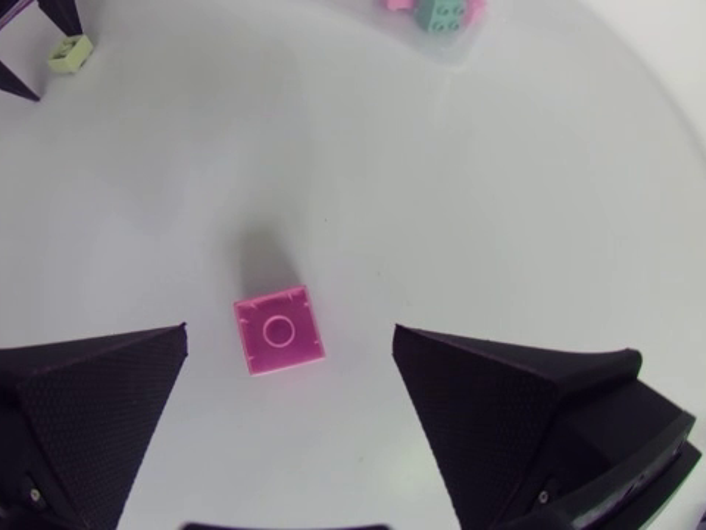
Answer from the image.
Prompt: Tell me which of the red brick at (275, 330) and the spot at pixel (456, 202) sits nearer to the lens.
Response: the red brick at (275, 330)

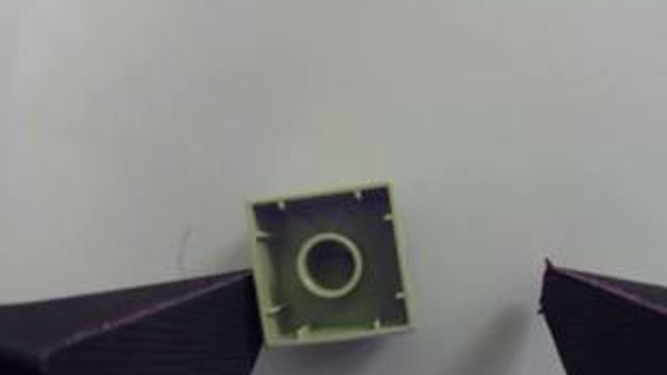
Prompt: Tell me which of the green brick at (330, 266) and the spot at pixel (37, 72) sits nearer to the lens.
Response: the green brick at (330, 266)

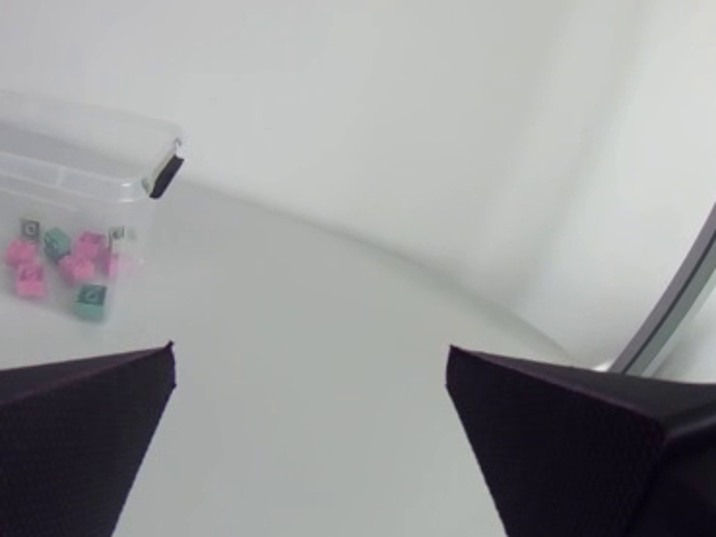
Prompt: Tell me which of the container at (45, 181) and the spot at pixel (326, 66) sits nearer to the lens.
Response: the container at (45, 181)

